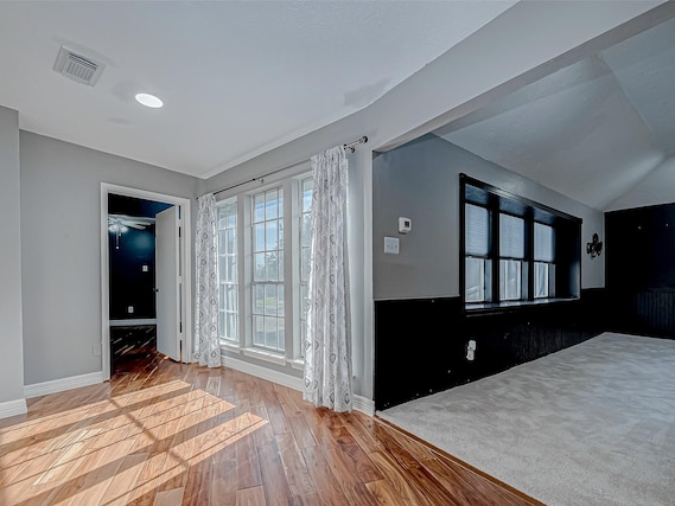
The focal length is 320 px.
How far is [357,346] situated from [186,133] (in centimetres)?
260

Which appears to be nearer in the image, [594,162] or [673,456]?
[673,456]

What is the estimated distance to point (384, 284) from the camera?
271cm

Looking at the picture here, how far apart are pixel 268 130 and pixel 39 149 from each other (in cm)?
229

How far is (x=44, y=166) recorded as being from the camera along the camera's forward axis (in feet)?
10.3

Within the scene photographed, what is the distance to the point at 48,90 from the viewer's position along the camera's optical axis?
2373 millimetres

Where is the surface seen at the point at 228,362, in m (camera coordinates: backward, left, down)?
(-4.00, 1.37, 1.37)

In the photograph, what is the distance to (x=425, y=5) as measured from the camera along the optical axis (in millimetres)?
1696

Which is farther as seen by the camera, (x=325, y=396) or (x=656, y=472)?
(x=325, y=396)

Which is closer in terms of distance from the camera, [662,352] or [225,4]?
[225,4]

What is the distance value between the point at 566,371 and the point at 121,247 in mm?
8353

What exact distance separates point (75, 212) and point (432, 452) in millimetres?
3986

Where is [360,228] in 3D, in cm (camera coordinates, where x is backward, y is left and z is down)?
(-274, -19, -21)

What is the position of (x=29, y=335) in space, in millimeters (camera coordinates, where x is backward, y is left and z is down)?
(-2981, 2954, 795)

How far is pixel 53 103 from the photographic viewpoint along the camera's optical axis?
255 centimetres

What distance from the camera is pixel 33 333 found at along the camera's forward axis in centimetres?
301

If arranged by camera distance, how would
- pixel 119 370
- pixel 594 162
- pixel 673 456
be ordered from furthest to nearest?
pixel 594 162 > pixel 119 370 > pixel 673 456

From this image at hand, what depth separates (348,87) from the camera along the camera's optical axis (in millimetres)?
2441

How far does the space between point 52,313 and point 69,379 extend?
2.31 ft

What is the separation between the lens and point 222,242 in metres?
4.36

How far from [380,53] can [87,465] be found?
311 cm

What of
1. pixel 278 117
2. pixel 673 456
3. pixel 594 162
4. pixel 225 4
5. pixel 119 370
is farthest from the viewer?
pixel 594 162

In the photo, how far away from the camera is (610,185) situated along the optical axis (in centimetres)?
572
